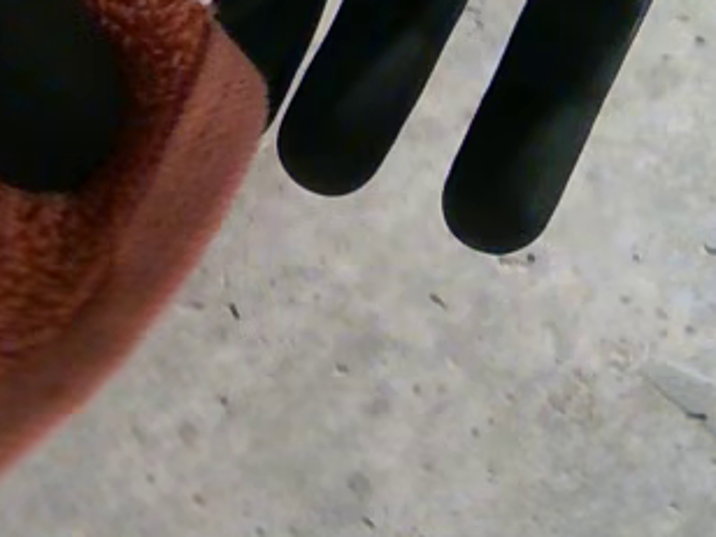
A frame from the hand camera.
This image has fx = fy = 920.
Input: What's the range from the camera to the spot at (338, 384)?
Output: Roughly 21.7 in.
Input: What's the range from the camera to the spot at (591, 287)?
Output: Roughly 22.4 in.
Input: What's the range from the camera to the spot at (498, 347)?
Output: Roughly 22.0 in.
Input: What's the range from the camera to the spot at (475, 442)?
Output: Roughly 21.4 in.
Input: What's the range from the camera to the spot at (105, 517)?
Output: Roughly 20.7 in.
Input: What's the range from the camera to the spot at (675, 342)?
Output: Roughly 22.1 in.
